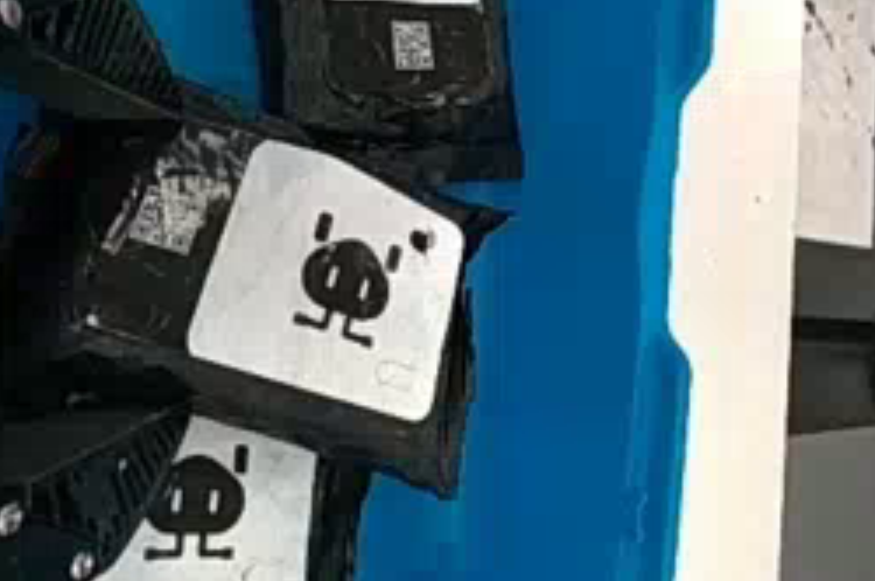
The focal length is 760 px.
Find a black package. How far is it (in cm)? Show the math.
Location: (295, 323)
Opposite edges: (9, 226), (470, 345)
Apparent size = √((470 - 9)² + (345 - 226)²) = 476 px
Actual size ≈ 11.9 cm
Depth = focal length · actual size / apparent size = 760 · 11.9 / 476 = 19.0 cm
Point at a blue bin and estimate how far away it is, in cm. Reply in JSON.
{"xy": [512, 579], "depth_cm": 24.3}
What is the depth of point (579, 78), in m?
0.25
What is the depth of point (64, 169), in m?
0.17
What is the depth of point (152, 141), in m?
0.17
